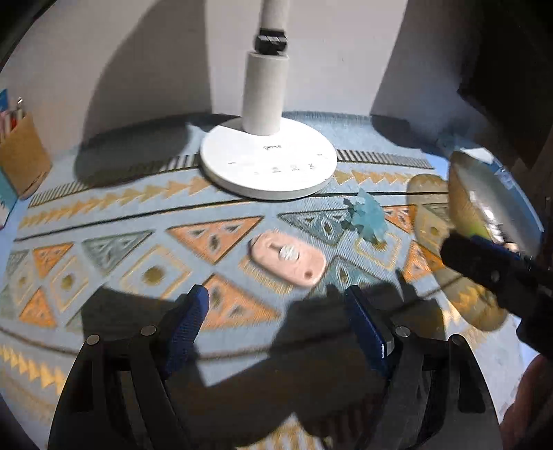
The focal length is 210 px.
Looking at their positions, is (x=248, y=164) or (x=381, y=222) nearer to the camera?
(x=381, y=222)

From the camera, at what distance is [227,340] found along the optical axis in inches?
4.93

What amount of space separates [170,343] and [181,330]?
10 millimetres

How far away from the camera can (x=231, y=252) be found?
16.5 centimetres

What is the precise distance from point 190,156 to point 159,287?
0.520 feet

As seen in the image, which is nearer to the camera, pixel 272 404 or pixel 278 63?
pixel 272 404

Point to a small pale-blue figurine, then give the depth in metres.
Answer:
(366, 218), 0.181 metres

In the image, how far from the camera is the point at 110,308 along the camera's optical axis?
121 millimetres

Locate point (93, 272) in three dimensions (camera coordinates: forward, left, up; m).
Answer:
(0.133, 0.158, -0.036)

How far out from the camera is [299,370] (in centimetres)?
11.8

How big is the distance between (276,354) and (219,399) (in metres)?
0.050

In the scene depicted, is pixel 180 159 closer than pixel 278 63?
No

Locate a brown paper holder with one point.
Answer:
(24, 156)

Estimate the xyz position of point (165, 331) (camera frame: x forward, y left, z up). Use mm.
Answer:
(71, 44, -40)

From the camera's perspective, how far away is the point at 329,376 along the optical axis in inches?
4.57

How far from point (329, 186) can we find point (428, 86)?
0.339m

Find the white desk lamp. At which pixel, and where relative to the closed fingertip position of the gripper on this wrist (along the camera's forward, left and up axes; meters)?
[268,166], offset (0.074, 0.005, 0.099)

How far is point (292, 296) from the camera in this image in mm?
149

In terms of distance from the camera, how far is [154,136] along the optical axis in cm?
24.6

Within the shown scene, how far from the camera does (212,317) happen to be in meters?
0.133
